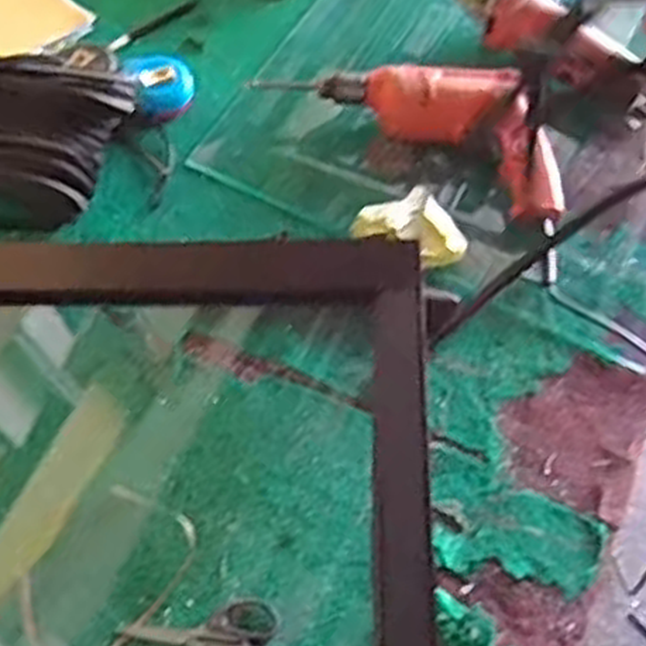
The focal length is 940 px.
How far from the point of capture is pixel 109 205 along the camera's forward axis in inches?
34.95

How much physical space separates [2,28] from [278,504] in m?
0.60

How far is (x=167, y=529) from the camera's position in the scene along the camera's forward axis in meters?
0.72

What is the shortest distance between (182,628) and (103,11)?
27.52 inches

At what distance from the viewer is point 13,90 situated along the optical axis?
837 millimetres

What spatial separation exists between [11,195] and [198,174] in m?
0.18

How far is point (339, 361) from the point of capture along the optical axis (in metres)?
0.81

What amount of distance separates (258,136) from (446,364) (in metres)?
0.33

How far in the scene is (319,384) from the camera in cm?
80.8

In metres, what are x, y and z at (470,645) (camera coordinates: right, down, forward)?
(0.104, 0.230, 0.688)

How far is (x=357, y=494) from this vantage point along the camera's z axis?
0.75m

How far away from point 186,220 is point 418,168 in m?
0.24

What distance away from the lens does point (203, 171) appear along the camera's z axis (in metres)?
0.92

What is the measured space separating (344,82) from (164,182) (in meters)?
0.21

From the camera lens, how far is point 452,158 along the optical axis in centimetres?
94.1

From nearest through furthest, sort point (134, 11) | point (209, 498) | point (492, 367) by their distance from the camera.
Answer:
point (209, 498) < point (492, 367) < point (134, 11)

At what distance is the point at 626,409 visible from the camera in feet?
2.74

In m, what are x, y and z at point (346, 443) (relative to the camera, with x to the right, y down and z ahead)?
(0.018, 0.099, 0.776)

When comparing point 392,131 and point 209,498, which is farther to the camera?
point 392,131

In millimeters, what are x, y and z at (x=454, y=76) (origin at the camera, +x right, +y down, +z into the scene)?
(127, -240, 916)

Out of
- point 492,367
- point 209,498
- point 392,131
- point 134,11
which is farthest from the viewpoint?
point 134,11

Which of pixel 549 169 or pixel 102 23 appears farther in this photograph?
pixel 102 23

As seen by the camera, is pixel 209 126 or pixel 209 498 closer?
pixel 209 498
